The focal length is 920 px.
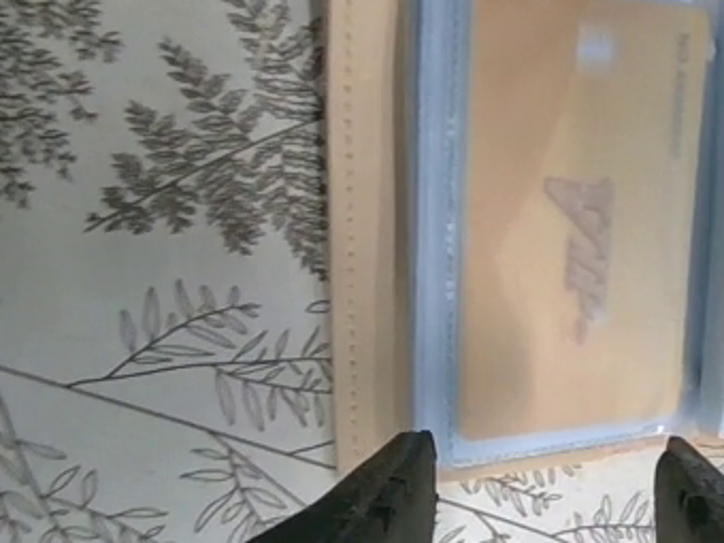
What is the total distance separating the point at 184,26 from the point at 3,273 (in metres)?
0.050

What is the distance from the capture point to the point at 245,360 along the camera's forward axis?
17.3cm

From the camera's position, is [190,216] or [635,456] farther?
[635,456]

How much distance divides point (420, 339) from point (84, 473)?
6.2 cm

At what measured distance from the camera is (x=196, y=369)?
0.171m

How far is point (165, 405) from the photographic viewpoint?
0.171 metres

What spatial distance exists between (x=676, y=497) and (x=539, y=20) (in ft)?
0.309

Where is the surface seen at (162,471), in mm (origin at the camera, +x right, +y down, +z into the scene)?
(-34, 36, 172)

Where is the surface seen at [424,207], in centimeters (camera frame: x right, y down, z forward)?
(1.2, -1.1, 16.7)

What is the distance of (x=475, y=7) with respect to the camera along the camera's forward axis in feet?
0.540

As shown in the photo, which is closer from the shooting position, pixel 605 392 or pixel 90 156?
pixel 90 156

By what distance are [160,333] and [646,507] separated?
11.3cm

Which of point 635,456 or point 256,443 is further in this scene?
point 635,456

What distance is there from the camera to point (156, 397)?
17.0 centimetres

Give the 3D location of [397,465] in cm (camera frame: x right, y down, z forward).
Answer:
(0.5, 2.6, 12.4)

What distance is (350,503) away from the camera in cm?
10.9

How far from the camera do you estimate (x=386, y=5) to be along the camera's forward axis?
16.4cm

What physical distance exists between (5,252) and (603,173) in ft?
0.349

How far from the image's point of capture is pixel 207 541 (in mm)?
175

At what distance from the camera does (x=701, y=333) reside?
0.193 metres

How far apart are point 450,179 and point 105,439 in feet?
0.247
